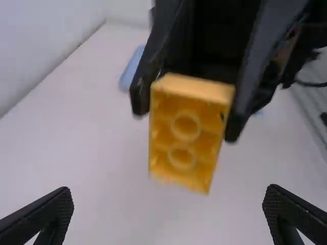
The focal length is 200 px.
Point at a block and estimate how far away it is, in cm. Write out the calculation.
Location: (185, 134)
Edge pixels: (150, 125), (222, 141)
Size in pixels = √((222 - 150)² + (141 - 125)²) = 74 px
Actual size ≈ 2.8 cm
Depth = focal length × actual size / size in pixels = 200 × 2.8 / 74 = 7.6 cm
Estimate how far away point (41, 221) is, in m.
0.072
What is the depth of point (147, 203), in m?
0.308
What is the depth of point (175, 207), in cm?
31.0
